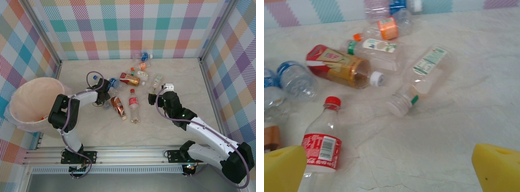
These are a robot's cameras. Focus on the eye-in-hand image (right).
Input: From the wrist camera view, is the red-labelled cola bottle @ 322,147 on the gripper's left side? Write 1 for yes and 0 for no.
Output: 1
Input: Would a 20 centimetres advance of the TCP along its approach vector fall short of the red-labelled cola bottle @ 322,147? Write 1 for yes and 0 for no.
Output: 0
